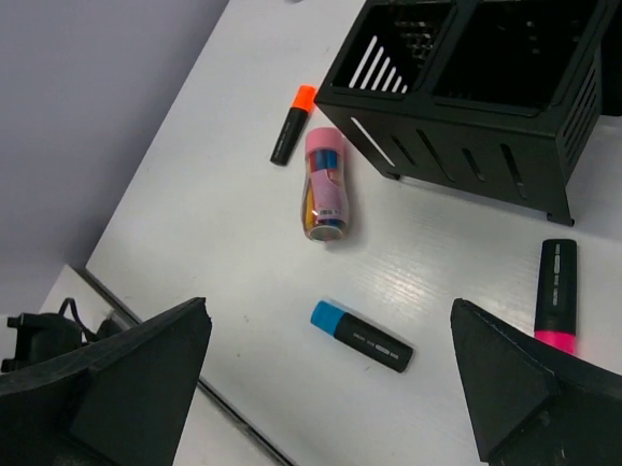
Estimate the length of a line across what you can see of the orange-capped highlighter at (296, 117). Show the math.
Actual span ≈ 10.8 cm
Edges: (276, 164), (310, 86)
Span in the image = √((310 − 276)² + (164 − 86)²) = 85 px
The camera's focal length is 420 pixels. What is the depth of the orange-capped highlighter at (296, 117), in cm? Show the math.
Depth = focal length × actual span / span in the image = 420 × 10.8 / 85 = 53.4 cm
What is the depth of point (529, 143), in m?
0.241
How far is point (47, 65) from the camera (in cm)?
61.8
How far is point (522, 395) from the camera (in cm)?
8.9
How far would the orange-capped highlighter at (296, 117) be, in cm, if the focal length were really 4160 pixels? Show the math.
Depth = focal length × actual span / span in the image = 4160 × 10.8 / 85 = 528.6 cm
